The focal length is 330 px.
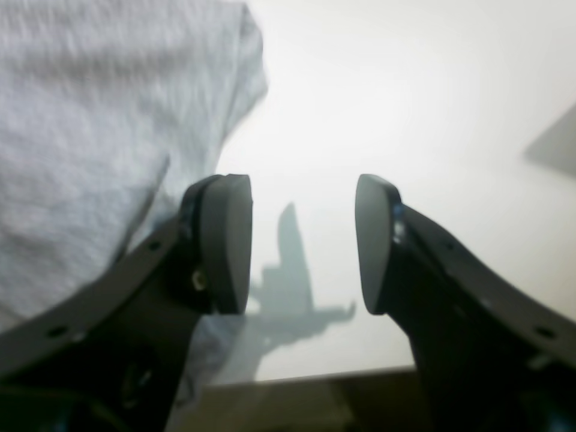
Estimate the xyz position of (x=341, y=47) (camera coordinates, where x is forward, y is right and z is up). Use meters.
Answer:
(0.202, 0.034, 0.105)

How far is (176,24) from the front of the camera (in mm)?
180

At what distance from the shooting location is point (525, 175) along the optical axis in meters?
0.251

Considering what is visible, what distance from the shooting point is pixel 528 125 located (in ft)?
0.798

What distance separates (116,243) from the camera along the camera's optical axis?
16.9 centimetres

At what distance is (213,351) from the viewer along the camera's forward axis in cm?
21.8

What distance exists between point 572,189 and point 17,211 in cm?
39.2

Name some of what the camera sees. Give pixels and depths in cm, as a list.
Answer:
- T-shirt (59,149): 16.6 cm

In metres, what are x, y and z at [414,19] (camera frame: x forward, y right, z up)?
(0.209, 0.084, 0.130)

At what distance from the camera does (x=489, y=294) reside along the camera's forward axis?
5.9 centimetres

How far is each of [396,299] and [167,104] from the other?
0.155 metres

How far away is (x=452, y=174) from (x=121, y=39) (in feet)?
0.730

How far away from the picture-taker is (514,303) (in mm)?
56

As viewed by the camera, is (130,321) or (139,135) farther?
(139,135)

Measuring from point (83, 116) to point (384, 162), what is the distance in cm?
17.4

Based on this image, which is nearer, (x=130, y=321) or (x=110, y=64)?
(x=130, y=321)

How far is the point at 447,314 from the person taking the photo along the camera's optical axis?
66 millimetres

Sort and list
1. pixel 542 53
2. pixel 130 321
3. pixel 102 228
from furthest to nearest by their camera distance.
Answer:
1. pixel 542 53
2. pixel 102 228
3. pixel 130 321
